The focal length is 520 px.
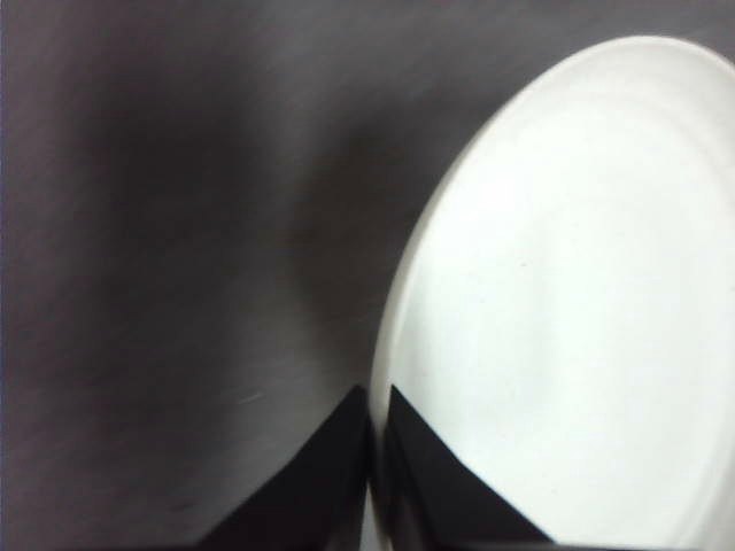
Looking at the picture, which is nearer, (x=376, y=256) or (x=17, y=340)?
(x=17, y=340)

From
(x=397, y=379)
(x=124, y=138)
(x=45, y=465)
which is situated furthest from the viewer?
(x=124, y=138)

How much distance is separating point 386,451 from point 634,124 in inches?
5.06

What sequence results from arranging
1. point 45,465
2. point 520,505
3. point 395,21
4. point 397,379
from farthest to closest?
point 395,21, point 45,465, point 520,505, point 397,379

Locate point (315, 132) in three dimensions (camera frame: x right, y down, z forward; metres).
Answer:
(-0.030, -0.070, 0.255)

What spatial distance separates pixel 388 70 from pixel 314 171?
73 millimetres

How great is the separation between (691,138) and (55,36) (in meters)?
0.26

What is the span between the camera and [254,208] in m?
0.24

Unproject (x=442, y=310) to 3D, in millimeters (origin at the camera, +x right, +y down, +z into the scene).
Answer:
(17, 9, 132)

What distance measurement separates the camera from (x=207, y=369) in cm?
21.9

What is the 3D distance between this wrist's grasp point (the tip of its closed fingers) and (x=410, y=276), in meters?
0.03

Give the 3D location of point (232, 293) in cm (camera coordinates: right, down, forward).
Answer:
(-6.3, 0.7, 22.8)

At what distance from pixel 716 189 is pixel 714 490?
12.4 centimetres

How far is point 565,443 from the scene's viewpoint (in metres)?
0.16

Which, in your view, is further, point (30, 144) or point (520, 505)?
point (30, 144)

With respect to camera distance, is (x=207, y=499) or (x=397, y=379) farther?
(x=207, y=499)

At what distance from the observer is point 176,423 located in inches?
8.32

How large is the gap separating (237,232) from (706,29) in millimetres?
359

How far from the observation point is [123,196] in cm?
22.1

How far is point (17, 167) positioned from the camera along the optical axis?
21.0cm

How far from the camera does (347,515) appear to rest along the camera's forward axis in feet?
0.29

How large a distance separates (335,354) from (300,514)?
165 millimetres

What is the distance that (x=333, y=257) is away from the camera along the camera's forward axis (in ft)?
0.81

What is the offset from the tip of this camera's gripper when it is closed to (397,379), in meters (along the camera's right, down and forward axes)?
(0.004, -0.005, 0.001)

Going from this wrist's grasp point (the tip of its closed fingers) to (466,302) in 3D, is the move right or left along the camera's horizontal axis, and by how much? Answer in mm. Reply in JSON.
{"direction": "right", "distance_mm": 23}

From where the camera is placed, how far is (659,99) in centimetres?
16.3

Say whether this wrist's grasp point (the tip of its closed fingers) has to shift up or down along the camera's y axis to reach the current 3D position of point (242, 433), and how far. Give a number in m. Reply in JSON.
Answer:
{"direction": "down", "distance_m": 0.036}
